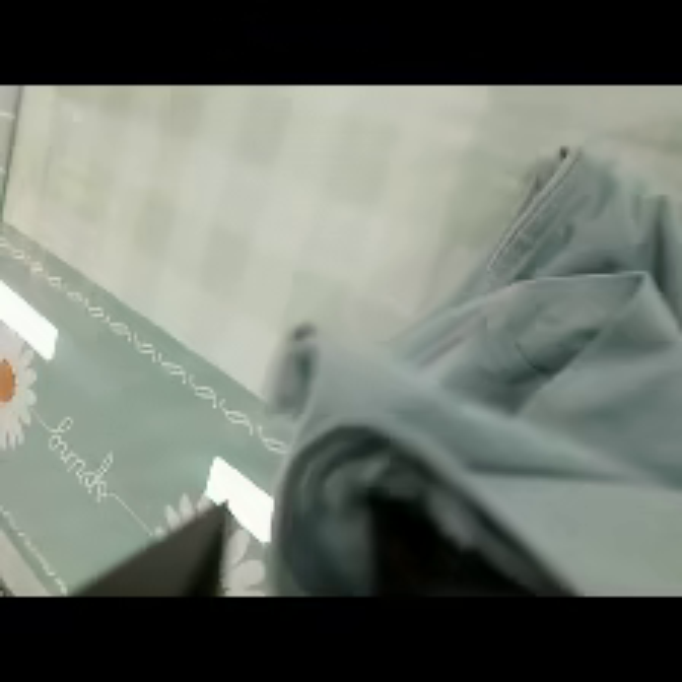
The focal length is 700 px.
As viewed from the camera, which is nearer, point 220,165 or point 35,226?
point 220,165

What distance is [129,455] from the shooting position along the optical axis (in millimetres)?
517

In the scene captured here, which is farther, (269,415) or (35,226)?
(35,226)

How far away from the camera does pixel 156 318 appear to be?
48.3 centimetres

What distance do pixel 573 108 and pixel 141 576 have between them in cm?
24.3

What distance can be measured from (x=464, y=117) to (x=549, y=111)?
3.9cm

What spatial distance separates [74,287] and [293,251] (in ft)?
0.826

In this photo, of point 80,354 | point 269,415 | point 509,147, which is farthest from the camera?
point 80,354

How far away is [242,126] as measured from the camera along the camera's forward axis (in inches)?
16.15

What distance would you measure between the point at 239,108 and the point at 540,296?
231mm

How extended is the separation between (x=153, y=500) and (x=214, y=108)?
10.53 inches

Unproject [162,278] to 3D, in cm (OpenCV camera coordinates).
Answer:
(-9.1, -6.9, 47.6)

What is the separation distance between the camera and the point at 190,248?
0.452 m

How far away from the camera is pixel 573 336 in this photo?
0.262 metres

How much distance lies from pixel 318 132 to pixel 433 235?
98mm

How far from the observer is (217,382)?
0.439 meters

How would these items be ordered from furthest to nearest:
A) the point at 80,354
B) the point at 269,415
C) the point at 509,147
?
the point at 80,354 > the point at 269,415 > the point at 509,147

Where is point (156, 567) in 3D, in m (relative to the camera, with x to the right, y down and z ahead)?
(-0.028, 0.038, 0.141)

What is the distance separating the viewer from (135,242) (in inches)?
19.60

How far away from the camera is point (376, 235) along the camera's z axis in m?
0.345

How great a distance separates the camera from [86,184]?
541mm

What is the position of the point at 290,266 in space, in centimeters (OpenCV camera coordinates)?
(-0.3, -6.3, 38.7)
